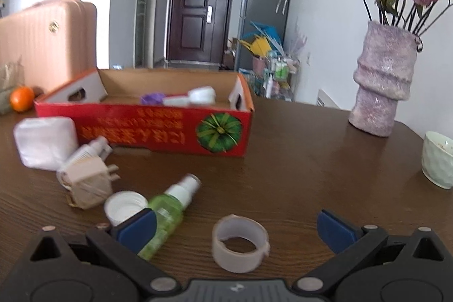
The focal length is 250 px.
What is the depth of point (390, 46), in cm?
38.9
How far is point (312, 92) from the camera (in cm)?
159.8
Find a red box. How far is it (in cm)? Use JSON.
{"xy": [171, 133], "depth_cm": 31.5}
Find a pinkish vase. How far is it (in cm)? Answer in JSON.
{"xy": [383, 74], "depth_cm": 41.6}
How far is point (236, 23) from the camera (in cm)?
413.5
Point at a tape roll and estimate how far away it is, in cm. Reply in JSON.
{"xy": [230, 227], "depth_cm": 20.9}
